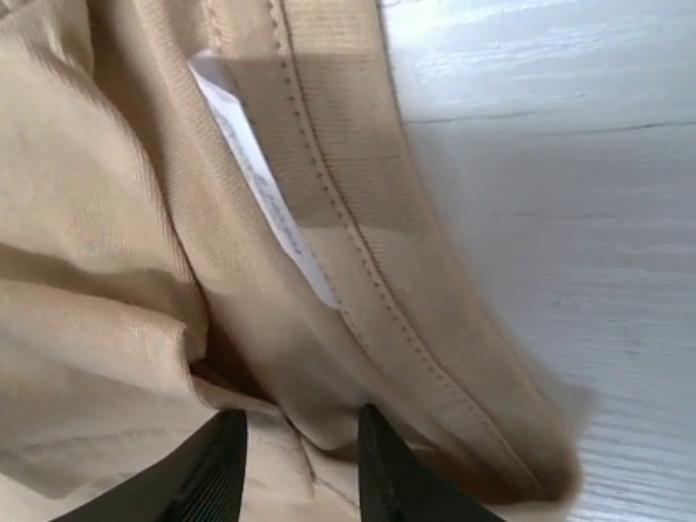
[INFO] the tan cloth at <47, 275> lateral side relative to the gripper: left
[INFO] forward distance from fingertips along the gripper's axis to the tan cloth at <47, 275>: 0.021 m
